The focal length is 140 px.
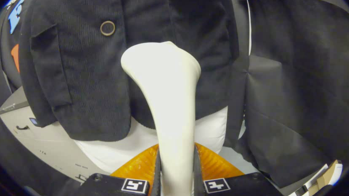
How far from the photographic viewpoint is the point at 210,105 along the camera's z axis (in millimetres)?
232

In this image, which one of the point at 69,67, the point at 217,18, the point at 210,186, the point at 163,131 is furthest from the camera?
the point at 217,18

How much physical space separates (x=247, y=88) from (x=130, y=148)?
787 mm

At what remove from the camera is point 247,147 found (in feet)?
3.109

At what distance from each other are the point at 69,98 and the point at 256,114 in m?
0.952

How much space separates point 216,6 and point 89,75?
0.229 meters

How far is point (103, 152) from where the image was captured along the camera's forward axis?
21.8 cm

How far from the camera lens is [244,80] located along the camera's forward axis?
0.750 meters

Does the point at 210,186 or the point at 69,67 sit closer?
the point at 210,186

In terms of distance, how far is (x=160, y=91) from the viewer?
134 mm

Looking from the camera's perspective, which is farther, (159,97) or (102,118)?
(102,118)

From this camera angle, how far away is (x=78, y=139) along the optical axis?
186mm

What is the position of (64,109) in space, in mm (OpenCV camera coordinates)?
(-181, 25, 165)

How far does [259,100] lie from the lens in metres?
0.735

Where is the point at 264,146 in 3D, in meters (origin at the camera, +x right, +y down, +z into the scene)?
(0.660, 0.431, 0.780)

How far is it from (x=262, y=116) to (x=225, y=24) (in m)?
0.807

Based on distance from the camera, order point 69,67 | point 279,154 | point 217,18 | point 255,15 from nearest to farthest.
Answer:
1. point 69,67
2. point 217,18
3. point 255,15
4. point 279,154

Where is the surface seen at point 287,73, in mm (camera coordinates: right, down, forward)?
(589, -139, 513)

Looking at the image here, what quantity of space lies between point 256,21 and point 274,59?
271mm

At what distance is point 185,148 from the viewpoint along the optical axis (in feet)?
0.386

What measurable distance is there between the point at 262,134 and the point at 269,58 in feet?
1.963

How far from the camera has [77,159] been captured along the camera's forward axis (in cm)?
33.4
